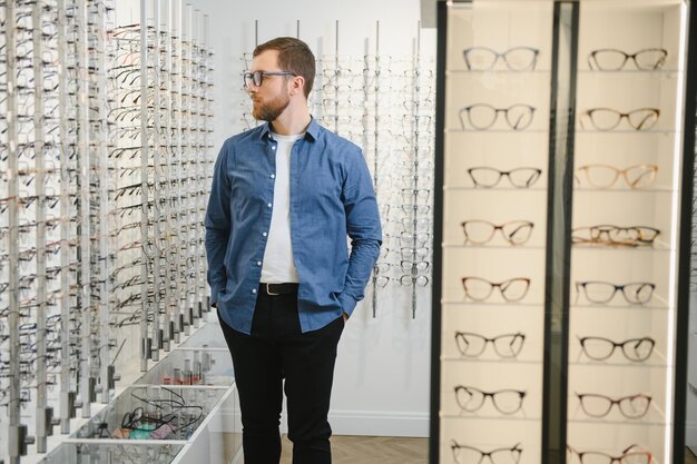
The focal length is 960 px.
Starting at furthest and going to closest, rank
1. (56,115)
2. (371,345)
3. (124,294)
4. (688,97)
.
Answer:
1. (371,345)
2. (124,294)
3. (56,115)
4. (688,97)

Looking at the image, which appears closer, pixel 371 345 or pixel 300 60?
pixel 300 60

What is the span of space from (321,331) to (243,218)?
18.0 inches

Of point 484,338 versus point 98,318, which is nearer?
point 484,338

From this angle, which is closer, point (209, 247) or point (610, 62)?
point (610, 62)

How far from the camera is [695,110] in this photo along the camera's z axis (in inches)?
99.8

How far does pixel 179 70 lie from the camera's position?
15.2 ft

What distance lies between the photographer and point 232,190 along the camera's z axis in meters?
3.29

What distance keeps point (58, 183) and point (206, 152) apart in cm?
217

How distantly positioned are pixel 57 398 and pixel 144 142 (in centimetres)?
123

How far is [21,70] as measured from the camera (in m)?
2.84

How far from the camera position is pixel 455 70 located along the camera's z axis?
8.59 feet

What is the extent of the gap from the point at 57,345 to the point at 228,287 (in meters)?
0.60

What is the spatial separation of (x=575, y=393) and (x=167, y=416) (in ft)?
6.54

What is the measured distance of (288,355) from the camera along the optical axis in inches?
126

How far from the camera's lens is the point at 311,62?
3334 millimetres

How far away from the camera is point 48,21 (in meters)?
3.02

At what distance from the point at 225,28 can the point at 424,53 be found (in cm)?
116

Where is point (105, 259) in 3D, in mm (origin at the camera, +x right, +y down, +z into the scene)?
(-921, 105, 3619)

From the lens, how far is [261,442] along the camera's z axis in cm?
340

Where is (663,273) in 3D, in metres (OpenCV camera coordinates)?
(0.87, 0.11, 2.63)

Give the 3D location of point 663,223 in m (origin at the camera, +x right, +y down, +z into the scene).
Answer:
(0.86, -0.02, 2.62)

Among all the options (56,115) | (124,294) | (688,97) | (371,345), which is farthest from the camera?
(371,345)
